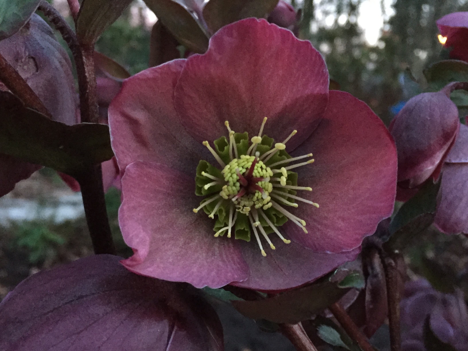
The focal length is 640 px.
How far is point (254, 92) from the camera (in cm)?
16.1
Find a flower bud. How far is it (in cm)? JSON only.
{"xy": [424, 137], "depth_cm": 16.5}
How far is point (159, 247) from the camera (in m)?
0.148
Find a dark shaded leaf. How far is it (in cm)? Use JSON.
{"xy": [293, 303], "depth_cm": 14.5}
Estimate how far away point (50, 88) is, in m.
0.165
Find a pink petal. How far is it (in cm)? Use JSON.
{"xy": [345, 178], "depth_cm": 16.3}
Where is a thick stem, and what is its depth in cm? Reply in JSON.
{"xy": [95, 209], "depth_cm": 17.7}
